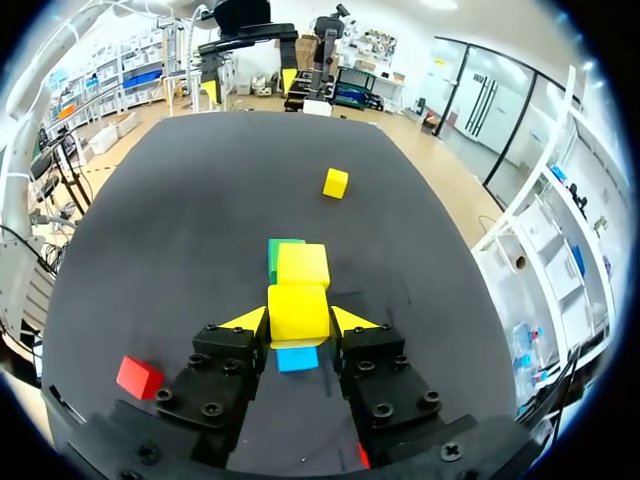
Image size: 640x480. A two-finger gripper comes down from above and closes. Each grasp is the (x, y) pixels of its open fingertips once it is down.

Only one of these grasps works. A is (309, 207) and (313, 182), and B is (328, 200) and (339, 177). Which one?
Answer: B

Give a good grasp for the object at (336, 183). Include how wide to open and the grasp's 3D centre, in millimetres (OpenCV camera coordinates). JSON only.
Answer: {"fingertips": [[318, 183], [350, 192]], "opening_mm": 51, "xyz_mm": [43, -69, 318]}

